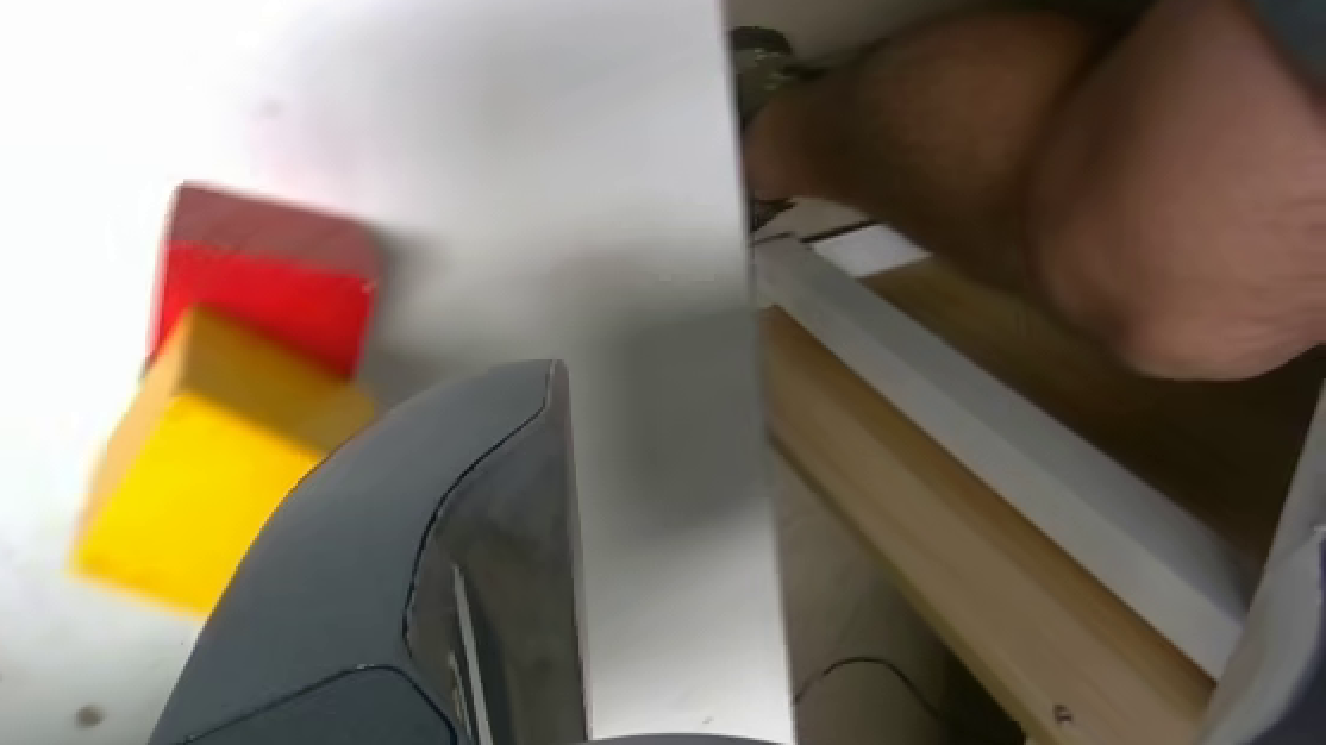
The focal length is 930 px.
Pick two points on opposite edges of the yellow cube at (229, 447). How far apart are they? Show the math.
Real size: about 5.2 cm
Opposite edges: (146, 594), (285, 350)
Apparent size = sqrt((285 - 146)^2 + (594 - 350)^2) = 281 px
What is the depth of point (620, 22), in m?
0.21
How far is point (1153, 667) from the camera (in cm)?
58.6
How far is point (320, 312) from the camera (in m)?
0.18
